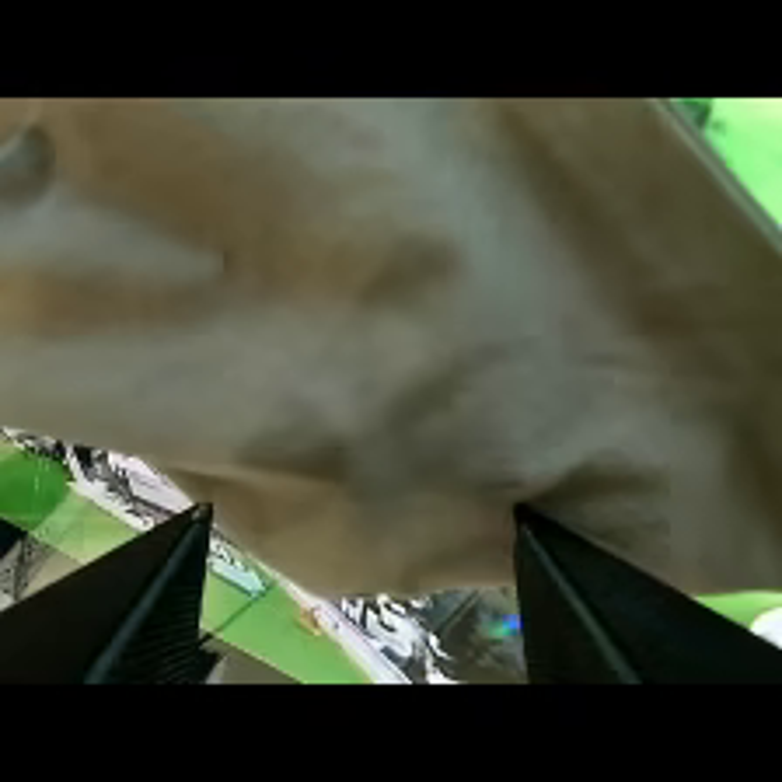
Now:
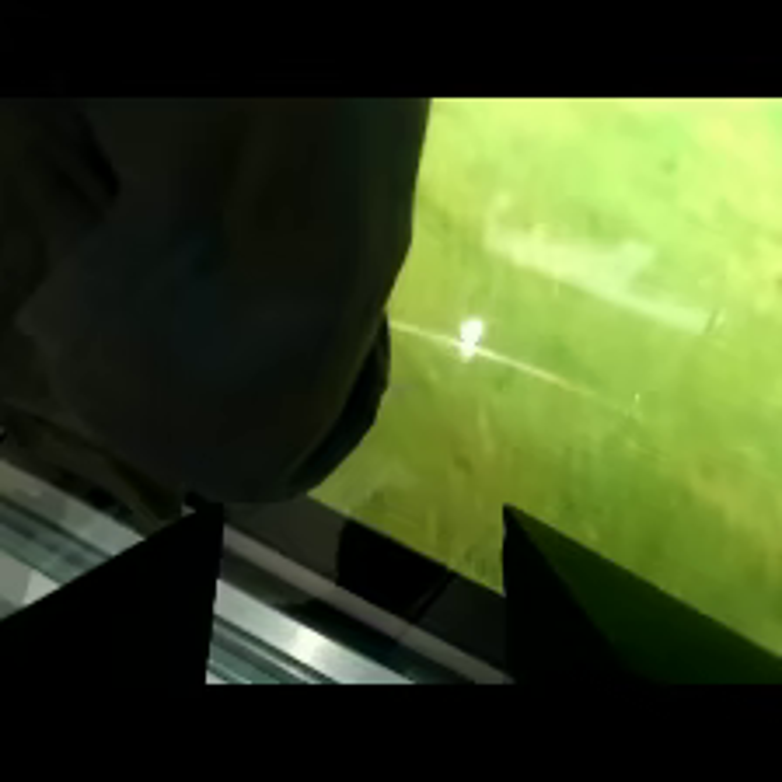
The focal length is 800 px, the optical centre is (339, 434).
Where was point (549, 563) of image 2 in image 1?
on the gripper
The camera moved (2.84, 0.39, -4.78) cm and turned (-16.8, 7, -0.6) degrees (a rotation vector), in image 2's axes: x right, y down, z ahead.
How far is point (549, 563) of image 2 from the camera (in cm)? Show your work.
Same point in image 1: it moves with the camera, so can't triangulate
Depth by eye ≈ 13.7 cm
